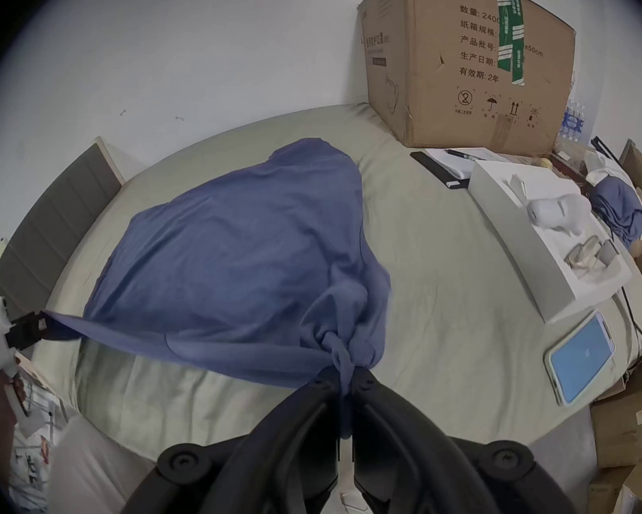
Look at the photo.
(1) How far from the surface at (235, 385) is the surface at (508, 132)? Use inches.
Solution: It's about 31.3 in.
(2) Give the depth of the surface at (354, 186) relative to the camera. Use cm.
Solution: It's 36.3 cm away.
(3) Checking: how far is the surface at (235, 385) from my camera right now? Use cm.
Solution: I'd estimate 20.3 cm.
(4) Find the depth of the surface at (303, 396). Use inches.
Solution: 3.0 in from the camera.
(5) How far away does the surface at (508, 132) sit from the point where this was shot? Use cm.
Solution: Estimated at 41.0 cm.
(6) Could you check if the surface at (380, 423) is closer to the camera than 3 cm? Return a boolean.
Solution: false
